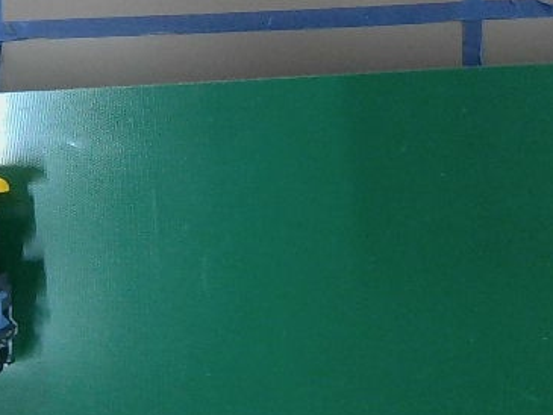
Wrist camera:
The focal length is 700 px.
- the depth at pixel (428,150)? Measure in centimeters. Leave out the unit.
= 28.3
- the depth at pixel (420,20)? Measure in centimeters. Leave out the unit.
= 35.3
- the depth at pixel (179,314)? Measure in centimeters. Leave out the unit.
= 28.4
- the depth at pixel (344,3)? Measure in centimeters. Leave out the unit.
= 35.4
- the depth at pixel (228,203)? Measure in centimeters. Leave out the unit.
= 28.5
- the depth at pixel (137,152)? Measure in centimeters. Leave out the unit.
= 28.6
